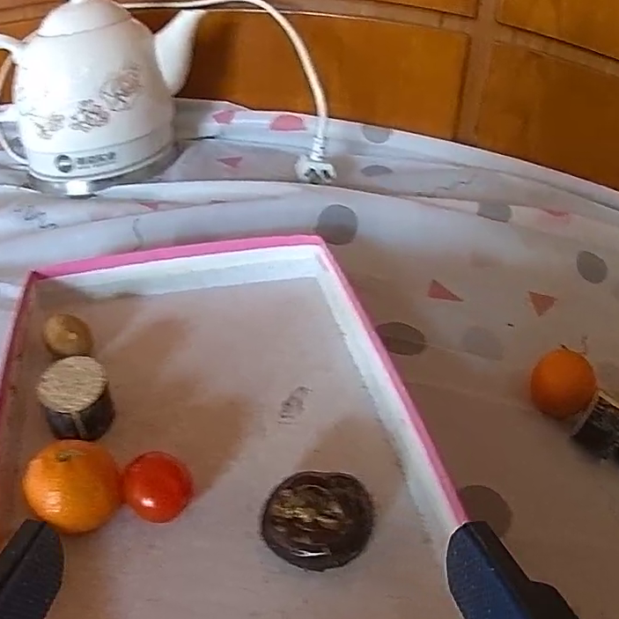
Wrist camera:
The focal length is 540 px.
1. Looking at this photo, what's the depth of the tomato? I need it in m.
0.213 meters
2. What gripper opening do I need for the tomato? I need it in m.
0.029 meters
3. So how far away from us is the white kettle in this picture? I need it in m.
0.389 meters
